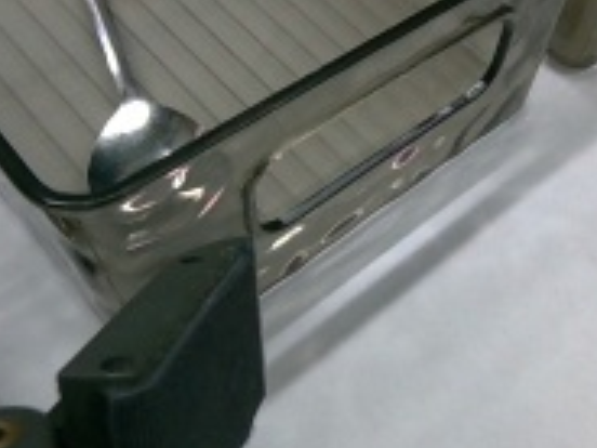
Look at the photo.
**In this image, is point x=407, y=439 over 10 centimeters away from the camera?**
Yes

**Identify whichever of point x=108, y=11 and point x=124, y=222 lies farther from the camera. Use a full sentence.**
Of point x=108, y=11 and point x=124, y=222, the one sitting further away is point x=108, y=11.

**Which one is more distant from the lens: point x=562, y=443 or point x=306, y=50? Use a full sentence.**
Of point x=562, y=443 and point x=306, y=50, the one sitting further away is point x=306, y=50.

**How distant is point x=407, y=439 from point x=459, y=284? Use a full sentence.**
Between point x=459, y=284 and point x=407, y=439, the distance is 4.8 centimeters.

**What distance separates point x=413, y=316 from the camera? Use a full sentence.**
Seen from the camera, point x=413, y=316 lies at a depth of 19.4 centimeters.

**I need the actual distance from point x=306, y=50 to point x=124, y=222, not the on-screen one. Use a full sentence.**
The real-world distance between point x=306, y=50 and point x=124, y=222 is approximately 13.1 centimeters.

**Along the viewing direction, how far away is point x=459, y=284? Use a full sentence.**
The camera sees point x=459, y=284 at a depth of 19.9 centimeters.

